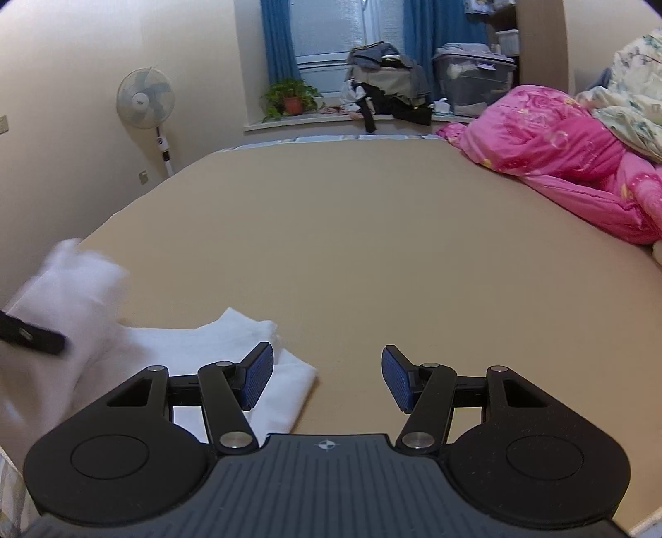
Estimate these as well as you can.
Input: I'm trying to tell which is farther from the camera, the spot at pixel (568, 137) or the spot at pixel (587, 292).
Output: spot at pixel (568, 137)
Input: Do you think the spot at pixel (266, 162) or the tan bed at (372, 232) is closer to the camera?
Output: tan bed at (372, 232)
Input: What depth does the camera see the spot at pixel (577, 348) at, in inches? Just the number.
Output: 11.6
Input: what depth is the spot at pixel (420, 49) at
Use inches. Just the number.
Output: 73.7
